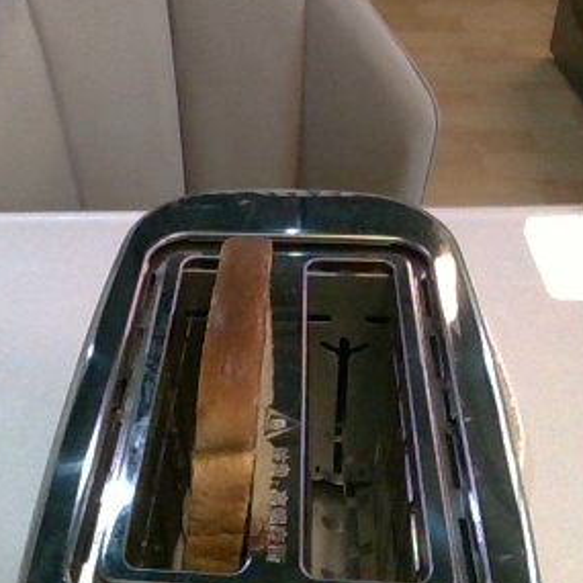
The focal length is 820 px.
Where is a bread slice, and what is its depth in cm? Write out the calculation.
Pixel: (232, 395)
Edges: (197, 399), (262, 408)
Span in pixels = √((262 - 197)² + (408 - 399)²) = 66 px
Real span ≈ 2.0 cm
Distance from the camera = focal length · real span / span in pixels = 820 · 2.0 / 66 = 24.8 cm
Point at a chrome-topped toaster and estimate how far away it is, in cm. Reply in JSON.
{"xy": [487, 500], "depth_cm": 24.9}
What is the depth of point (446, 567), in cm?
23.3
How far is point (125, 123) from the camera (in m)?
0.876
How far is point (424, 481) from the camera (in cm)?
26.0
